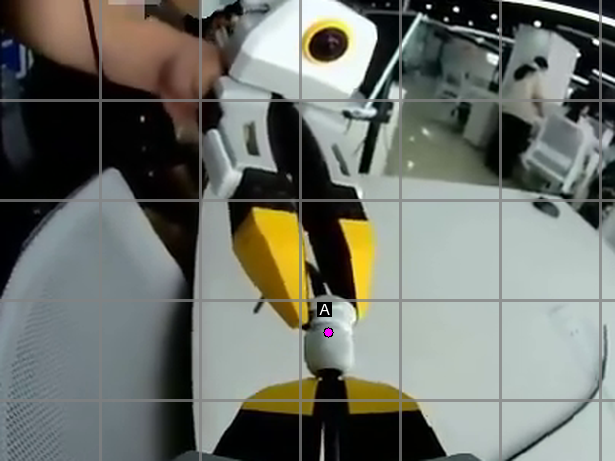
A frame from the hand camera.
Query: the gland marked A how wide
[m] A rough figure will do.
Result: 0.02
